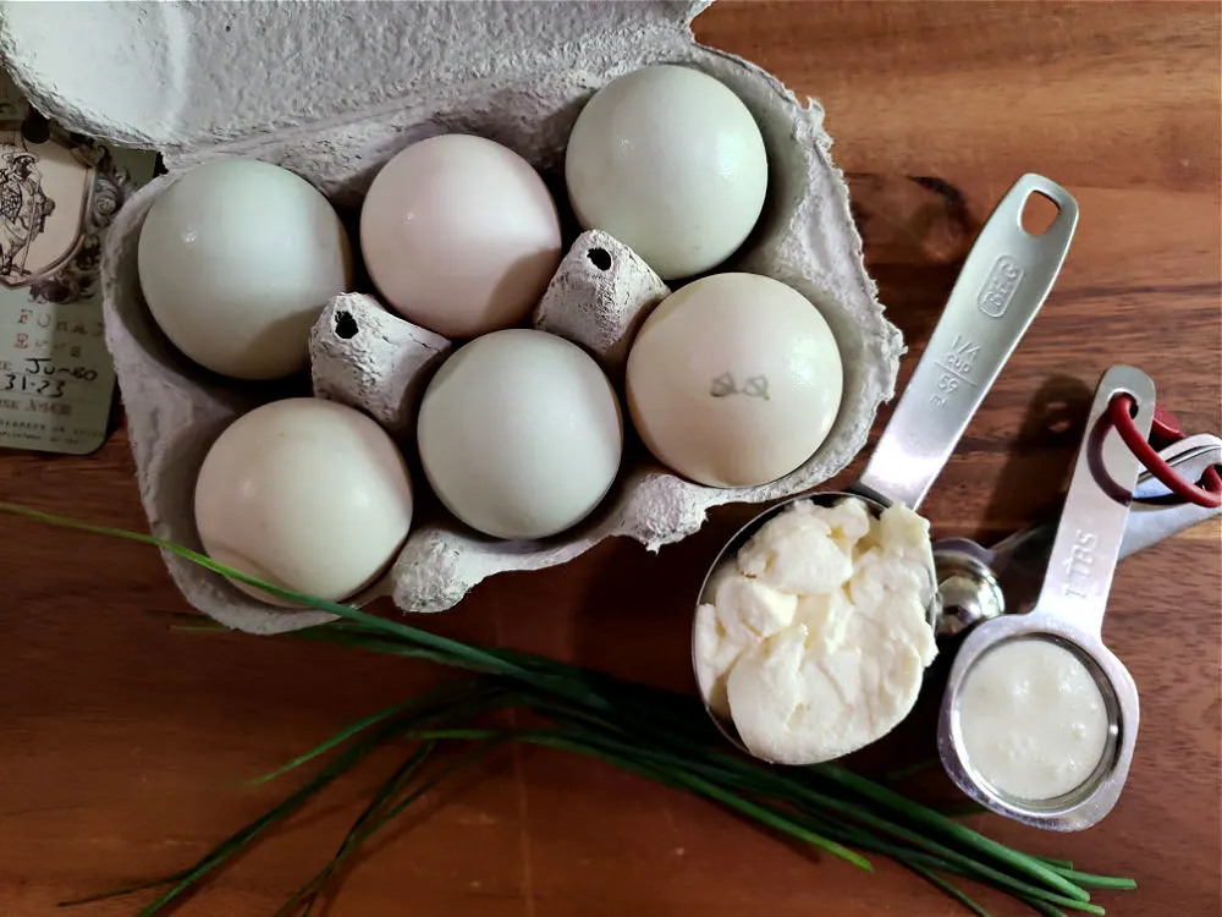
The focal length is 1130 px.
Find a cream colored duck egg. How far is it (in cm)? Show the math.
Position in the image: (735, 379)
Endpoints: (642, 435), (825, 325)
Apparent size = √((825 - 642)² + (435 - 325)²) = 214 px
Actual size ≈ 4.4 cm
Depth = focal length · actual size / apparent size = 1130 · 4.4 / 214 = 23.2 cm
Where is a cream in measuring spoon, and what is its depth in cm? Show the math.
Position in the image: (1033, 719)
Endpoints: (1009, 641), (1055, 797)
Apparent size = √((1055 - 1009)² + (797 - 641)²) = 163 px
Actual size ≈ 3.8 cm
Depth = focal length · actual size / apparent size = 1130 · 3.8 / 163 = 26.3 cm
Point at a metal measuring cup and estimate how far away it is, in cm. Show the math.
Position in the image: (946, 369)
Endpoints: (711, 717), (1068, 193)
Apparent size = √((1068 - 711)² + (717 - 193)²) = 634 px
Actual size ≈ 15.2 cm
Depth = focal length · actual size / apparent size = 1130 · 15.2 / 634 = 27.1 cm
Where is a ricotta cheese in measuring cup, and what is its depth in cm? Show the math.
Position in the image: (868, 542)
Endpoints: (750, 752), (1053, 185)
Apparent size = √((1053 - 750)² + (752 - 185)²) = 643 px
Actual size ≈ 14.3 cm
Depth = focal length · actual size / apparent size = 1130 · 14.3 / 643 = 25.1 cm
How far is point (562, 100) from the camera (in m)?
0.255
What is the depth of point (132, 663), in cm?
27.7
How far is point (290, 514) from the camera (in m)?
0.226
